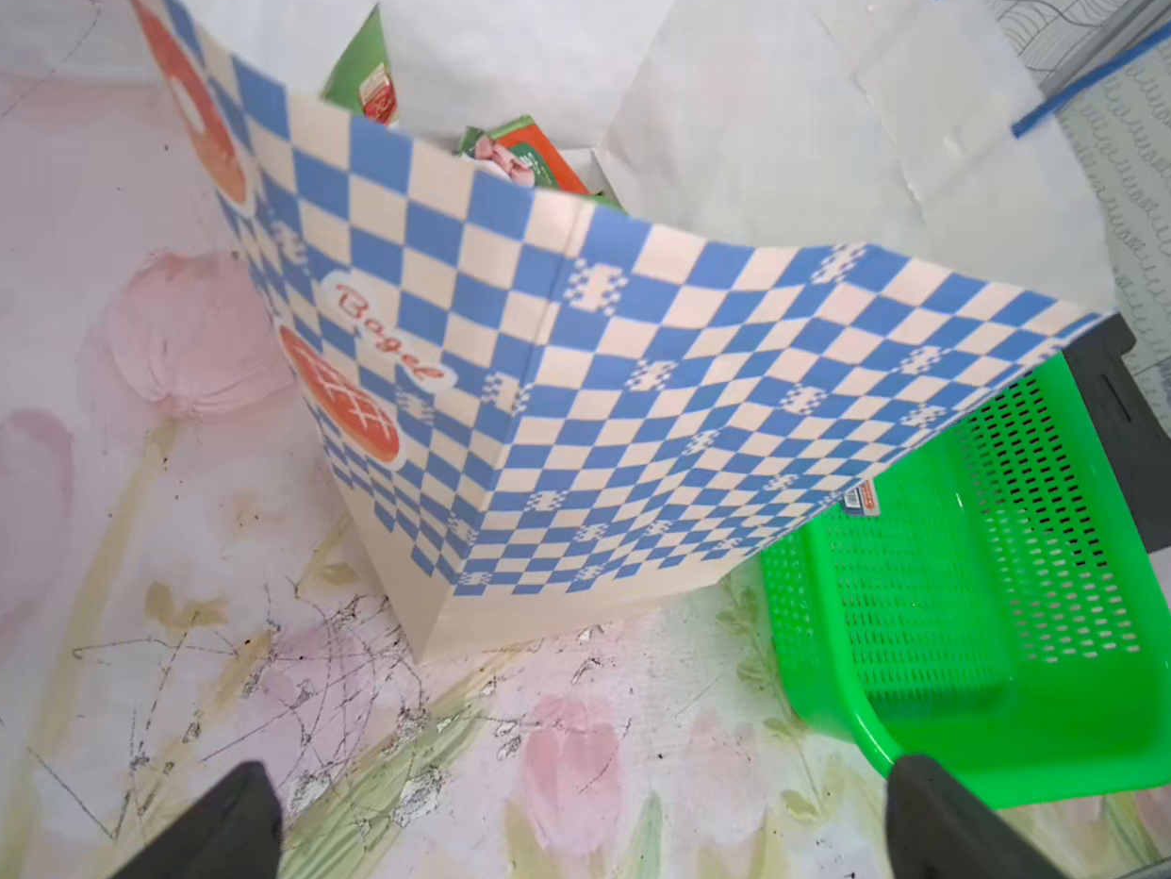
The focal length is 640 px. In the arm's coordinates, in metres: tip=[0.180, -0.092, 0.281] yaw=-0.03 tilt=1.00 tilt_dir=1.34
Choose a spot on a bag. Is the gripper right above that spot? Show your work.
Bag: pixel (604, 392)
Spot straight below the gripper: (425, 802)
Offset right in the image ≈ 0.013 m
Offset up in the image ≈ 0.085 m
Image right, in the arm's axes = (cos(yaw), sin(yaw)) = (cos(-0.03), sin(-0.03)) = (1.000, -0.030)
Image up, in the arm's axes = (-sin(yaw), cos(yaw)) = (0.030, 1.000)
Move = offset right × image right + offset up × image up = 0.013 × (1.000, -0.030) + 0.085 × (0.030, 1.000) = (0.016, 0.085) m
Goal = tip + move = (0.180, -0.092) + (0.016, 0.085) = (0.196, -0.007) m
Length of the move = √(0.016² + 0.085²) = 0.086 m
Lined up (within 0.02 m)? 0.086 ≥ 0.02, so no
